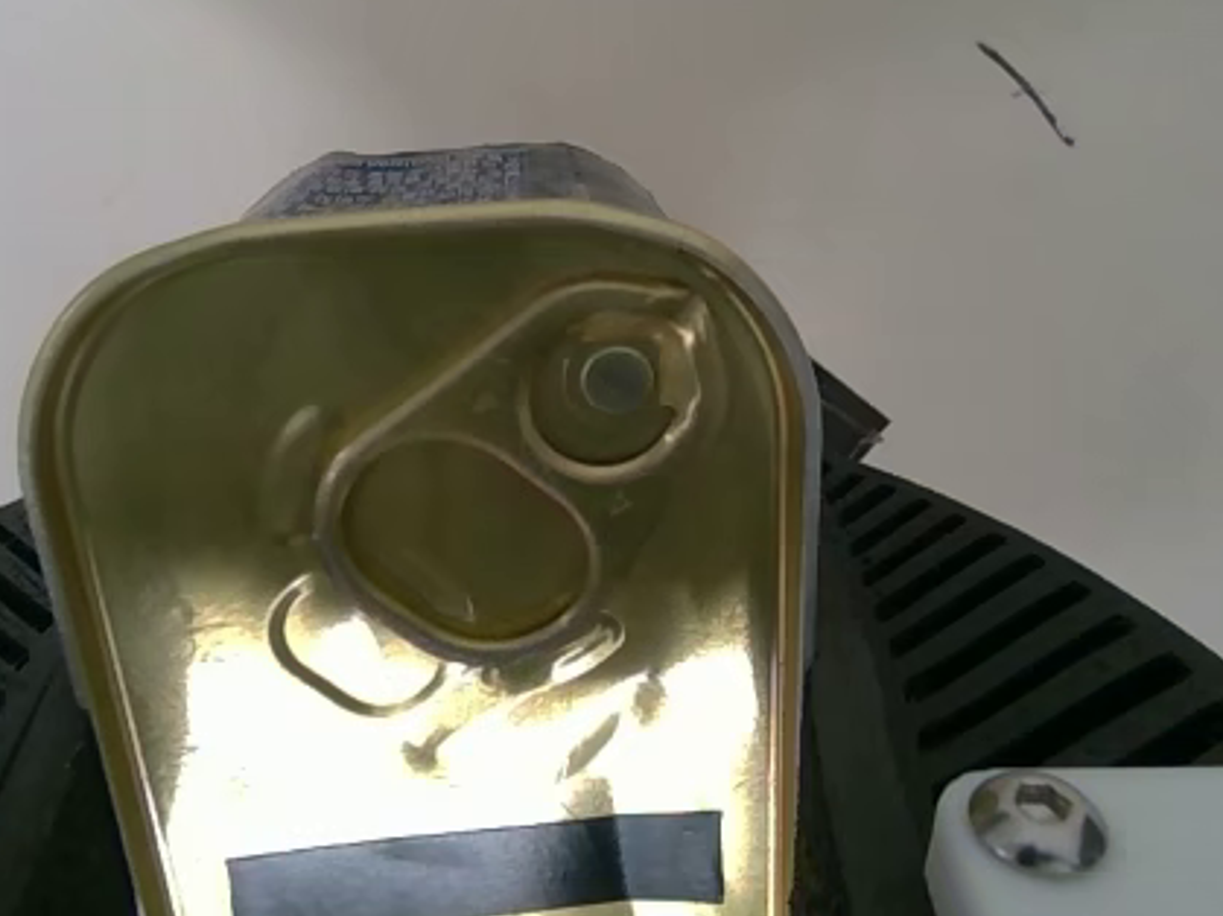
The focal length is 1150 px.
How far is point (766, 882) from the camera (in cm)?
8.9
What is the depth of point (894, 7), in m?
0.181
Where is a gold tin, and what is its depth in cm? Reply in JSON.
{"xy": [421, 506], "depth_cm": 8.0}
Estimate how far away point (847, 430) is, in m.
0.203
